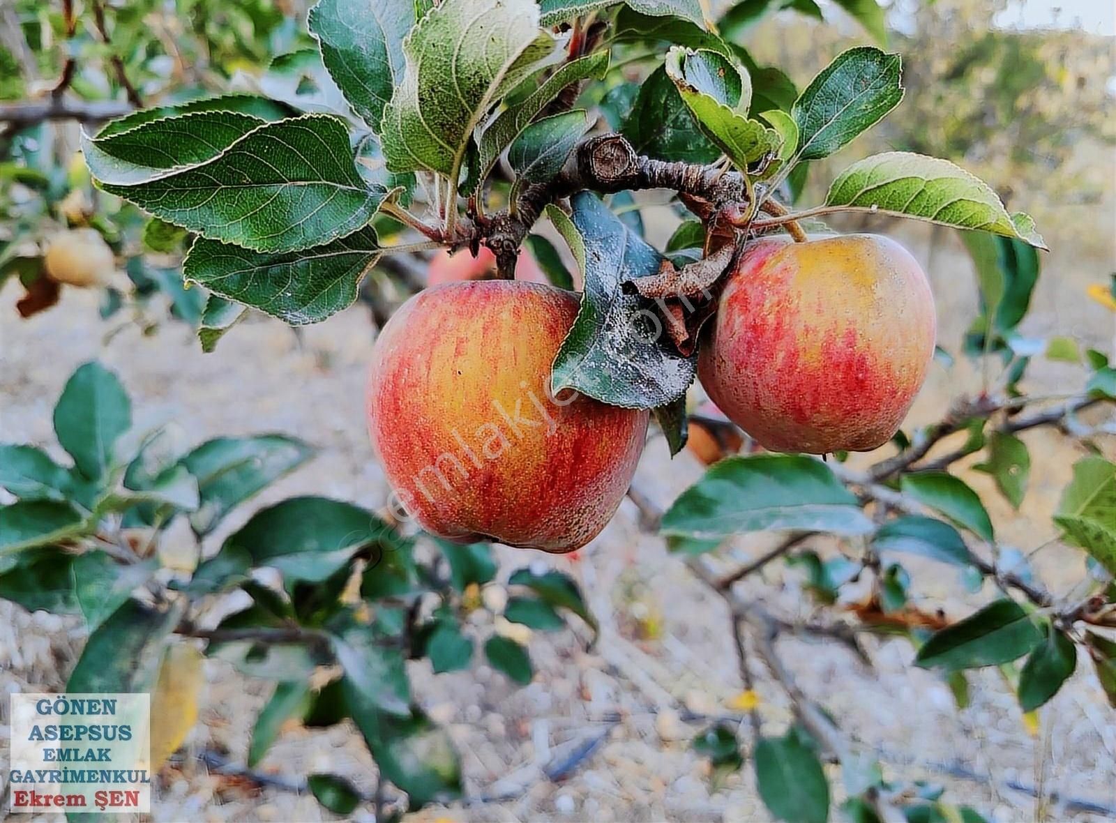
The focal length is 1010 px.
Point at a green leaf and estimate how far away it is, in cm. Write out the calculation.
Pixel: (268, 187)
Edges: (105, 190), (384, 187)
Apparent size = √((384 − 105)² + (190 − 187)²) = 279 px
Physical size ≈ 7.3 cm
Depth = focal length × physical size / apparent size = 1010 × 7.3 / 279 = 26.4 cm
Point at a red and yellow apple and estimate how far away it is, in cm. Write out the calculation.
Pixel: (494, 418)
Edges: (403, 305), (591, 539)
Apparent size = √((591 − 403)² + (539 − 305)²) = 300 px
Physical size ≈ 8.4 cm
Depth = focal length × physical size / apparent size = 1010 × 8.4 / 300 = 28.3 cm
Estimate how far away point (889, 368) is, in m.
0.276
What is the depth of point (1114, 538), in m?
0.395
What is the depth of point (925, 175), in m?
0.255
